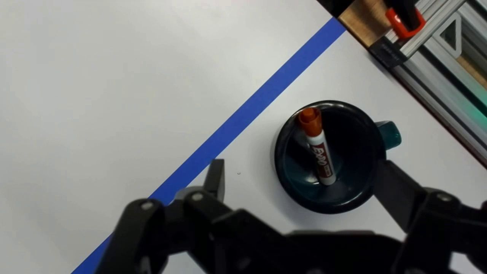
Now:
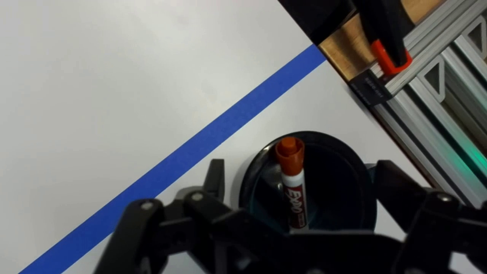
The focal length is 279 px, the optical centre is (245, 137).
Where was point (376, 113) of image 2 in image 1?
[396, 74]
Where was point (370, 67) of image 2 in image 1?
[385, 34]
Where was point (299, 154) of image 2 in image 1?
[318, 119]
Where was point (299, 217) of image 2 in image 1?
[325, 168]
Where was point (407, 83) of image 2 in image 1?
[422, 44]
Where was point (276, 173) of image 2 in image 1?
[302, 134]
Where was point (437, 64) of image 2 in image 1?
[454, 21]
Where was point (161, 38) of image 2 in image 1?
[201, 32]
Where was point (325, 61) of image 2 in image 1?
[345, 31]
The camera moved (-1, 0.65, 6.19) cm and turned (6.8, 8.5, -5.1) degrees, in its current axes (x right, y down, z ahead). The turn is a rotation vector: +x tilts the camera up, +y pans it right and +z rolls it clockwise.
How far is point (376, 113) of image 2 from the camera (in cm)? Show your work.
Same point in image 1: (396, 74)
Lens distortion: small
With the camera's turn undone = (396, 74) rotated by (-6.8, -8.5, 5.1) degrees = (347, 122)
Shift in x = 347 - 376 = -29 px
Pixels from centre = 347 - 245 = 102 px
Depth = (focal length * move right - pixels from centre * move ahead) / shift = (279 * (-1) - 102 * 6.19) / (-29) = (-279 - 631.38) / (-29) = -910.38 / (-29) = 31.4 cm
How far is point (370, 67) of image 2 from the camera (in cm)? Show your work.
Same point in image 1: (385, 34)
Lens distortion: small
With the camera's turn undone = (385, 34) rotated by (-6.8, -8.5, 5.1) degrees = (339, 85)
Shift in x = 339 - 370 = -31 px
Pixels from centre = 339 - 245 = 94 px
Depth = (focal length * move right - pixels from centre * move ahead) / shift = (279 * (-1) - 94 * 6.19) / (-31) = (-279 - 581.86) / (-31) = -860.86 / (-31) = 27.8 cm
